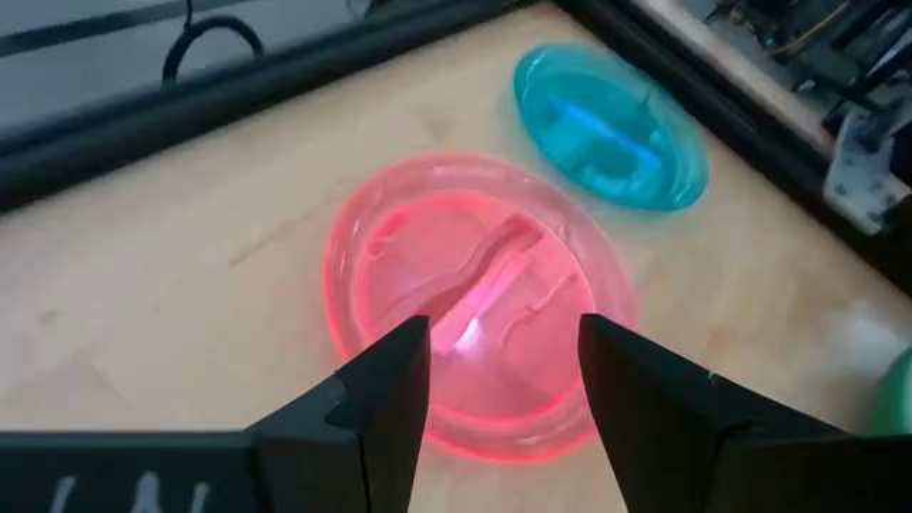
Toward the blue plate at x=610, y=127, the translucent pink plate at x=478, y=308 must move in the image in this vertical direction: up.
On the horizontal axis of the image, the gripper is positioned relative to the blue plate at x=610, y=127 on the left.
the depth move for the translucent pink plate at x=478, y=308 to reach the blue plate at x=610, y=127, relative to the camera, is farther
